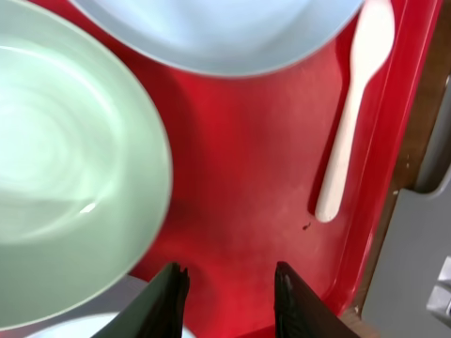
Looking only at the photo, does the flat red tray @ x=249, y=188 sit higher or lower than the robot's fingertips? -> Higher
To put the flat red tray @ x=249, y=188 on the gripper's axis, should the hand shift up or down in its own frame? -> down
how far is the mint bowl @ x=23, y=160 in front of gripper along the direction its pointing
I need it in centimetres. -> 5.4
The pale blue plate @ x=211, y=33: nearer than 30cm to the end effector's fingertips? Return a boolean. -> True
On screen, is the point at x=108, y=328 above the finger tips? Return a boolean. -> False
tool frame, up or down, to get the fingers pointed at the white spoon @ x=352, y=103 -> up
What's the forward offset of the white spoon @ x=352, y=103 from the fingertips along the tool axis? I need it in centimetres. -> 13.0
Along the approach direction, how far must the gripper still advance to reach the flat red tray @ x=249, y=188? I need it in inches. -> 4.0
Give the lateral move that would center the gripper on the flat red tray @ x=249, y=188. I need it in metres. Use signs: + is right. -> +0.013
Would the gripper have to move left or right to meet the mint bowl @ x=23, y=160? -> left
